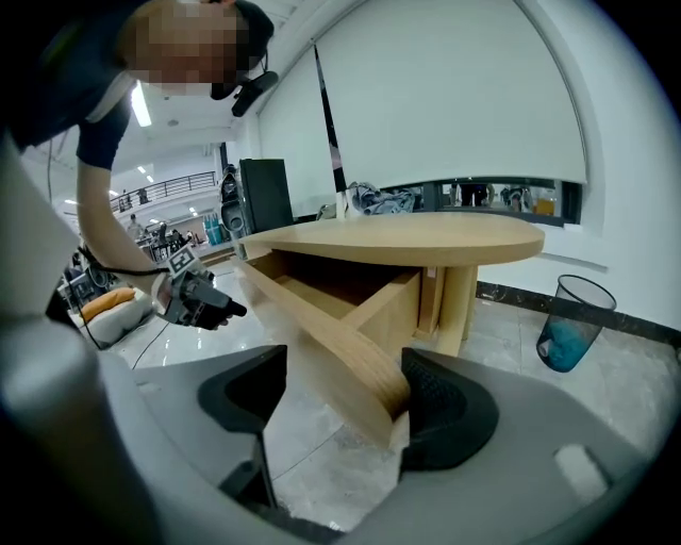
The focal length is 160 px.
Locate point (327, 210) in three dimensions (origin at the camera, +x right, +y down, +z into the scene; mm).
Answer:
(-142, -532, 1366)

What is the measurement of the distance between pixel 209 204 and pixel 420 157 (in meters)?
9.305

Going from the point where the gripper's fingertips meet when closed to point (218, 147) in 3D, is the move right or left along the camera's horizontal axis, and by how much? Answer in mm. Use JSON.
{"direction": "left", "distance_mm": 5015}

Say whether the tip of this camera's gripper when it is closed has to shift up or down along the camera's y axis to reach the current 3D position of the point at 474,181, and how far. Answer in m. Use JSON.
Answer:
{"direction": "up", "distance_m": 0.558}

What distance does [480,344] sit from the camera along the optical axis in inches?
18.05

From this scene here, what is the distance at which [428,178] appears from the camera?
0.866m

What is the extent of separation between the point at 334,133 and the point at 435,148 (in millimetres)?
996

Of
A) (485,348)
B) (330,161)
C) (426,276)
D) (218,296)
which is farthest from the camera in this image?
(330,161)

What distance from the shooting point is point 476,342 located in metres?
0.474

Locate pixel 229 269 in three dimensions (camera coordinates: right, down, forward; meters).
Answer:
(-1.630, -0.009, 2.027)

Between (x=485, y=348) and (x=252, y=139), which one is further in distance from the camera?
(x=252, y=139)

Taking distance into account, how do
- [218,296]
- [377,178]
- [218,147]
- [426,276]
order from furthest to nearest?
1. [218,147]
2. [377,178]
3. [218,296]
4. [426,276]

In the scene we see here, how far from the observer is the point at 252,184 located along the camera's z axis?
112.4 centimetres

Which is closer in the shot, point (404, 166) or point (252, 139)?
point (404, 166)

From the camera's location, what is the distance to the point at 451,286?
0.160 metres

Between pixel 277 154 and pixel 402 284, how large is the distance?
2.784m

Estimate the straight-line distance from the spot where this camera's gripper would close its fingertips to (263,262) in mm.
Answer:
221

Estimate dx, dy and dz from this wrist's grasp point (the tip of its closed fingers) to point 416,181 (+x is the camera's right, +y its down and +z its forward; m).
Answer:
(0.492, -0.643, 0.828)

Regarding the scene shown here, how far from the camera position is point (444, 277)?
16.0cm

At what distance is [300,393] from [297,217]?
2100mm

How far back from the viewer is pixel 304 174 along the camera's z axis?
1704 millimetres

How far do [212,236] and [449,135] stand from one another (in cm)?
545.5

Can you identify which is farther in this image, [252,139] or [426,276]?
[252,139]

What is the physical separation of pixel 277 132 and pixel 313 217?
4.941 feet

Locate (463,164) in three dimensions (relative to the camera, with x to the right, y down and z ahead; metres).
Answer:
(0.666, -0.589, 0.674)

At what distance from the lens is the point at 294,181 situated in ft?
6.278

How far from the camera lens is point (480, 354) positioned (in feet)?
1.375
